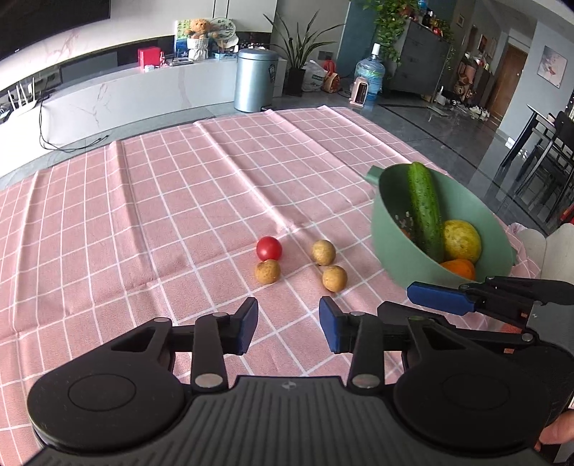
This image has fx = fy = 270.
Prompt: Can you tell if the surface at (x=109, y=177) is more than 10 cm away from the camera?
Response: Yes.

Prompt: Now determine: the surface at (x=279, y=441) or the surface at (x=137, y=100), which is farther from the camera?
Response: The surface at (x=137, y=100).

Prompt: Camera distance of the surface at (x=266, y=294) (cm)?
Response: 25.6 cm.

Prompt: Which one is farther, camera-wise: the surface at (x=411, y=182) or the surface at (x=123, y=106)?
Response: The surface at (x=123, y=106).

